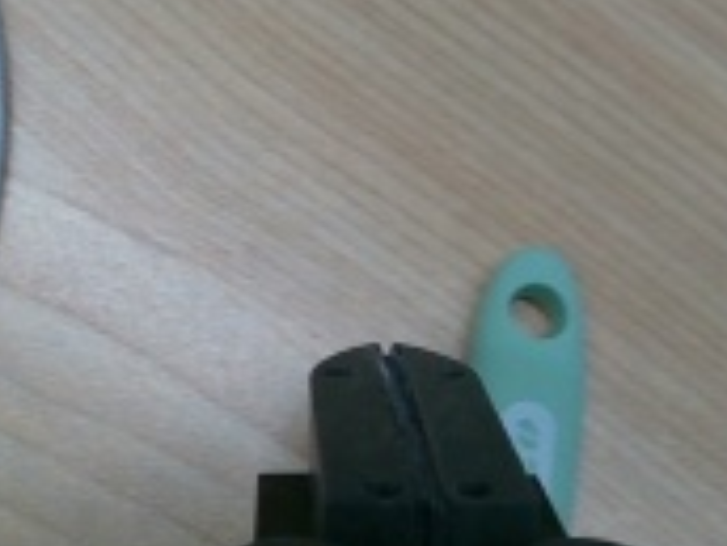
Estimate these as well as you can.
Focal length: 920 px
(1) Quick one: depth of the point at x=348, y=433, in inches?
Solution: About 3.3 in from the camera.
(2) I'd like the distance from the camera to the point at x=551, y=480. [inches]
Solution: Around 4.1 in.
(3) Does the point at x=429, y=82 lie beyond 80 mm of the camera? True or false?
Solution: True.
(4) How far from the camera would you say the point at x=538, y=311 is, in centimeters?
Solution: Depth: 12.6 cm.
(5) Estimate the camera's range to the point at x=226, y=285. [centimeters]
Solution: Maybe 12.1 cm.
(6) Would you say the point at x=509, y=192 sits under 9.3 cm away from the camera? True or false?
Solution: False.
